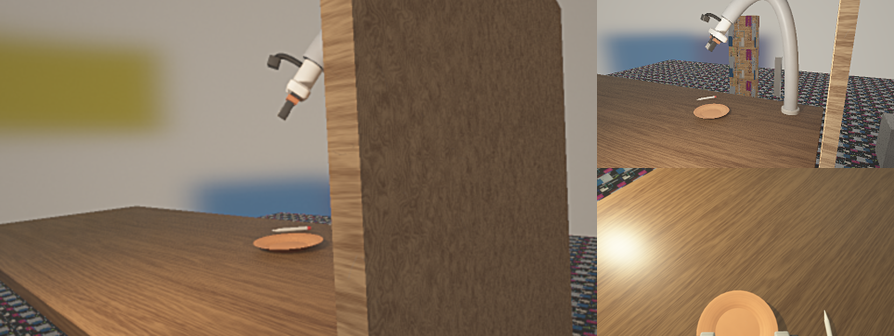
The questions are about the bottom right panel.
How far apart, point to point, are the spot at pixel (805, 192) and the plate located at (738, 316) (cm)? Roughly is fine. Answer in a sentence.
Answer:
distance from the spot at pixel (805, 192) to the plate located at (738, 316) is roughly 41 centimetres
How far apart, point to point, are the spot at pixel (782, 174) and the spot at pixel (731, 184) (cm)? Roughly is fine. Answer in a sentence.
Answer:
distance from the spot at pixel (782, 174) to the spot at pixel (731, 184) is roughly 17 centimetres
How far apart, point to point, are the spot at pixel (712, 192) and the spot at pixel (617, 259) (cm)? Roughly is fine. Answer in a sentence.
Answer:
distance from the spot at pixel (712, 192) to the spot at pixel (617, 259) is roughly 30 centimetres
How far apart, point to point, are the spot at pixel (889, 281) and the spot at pixel (814, 291) (cm)? Roughly is fine. Answer in a sentence.
Answer:
distance from the spot at pixel (889, 281) to the spot at pixel (814, 291) is roughly 21 centimetres
Please tell me whether the spot at pixel (889, 281) or the plate located at (738, 316) is farther from the camera. Answer in a sentence.
Answer:
Comparing the spot at pixel (889, 281) with the plate located at (738, 316), the object at greater depth is the spot at pixel (889, 281).
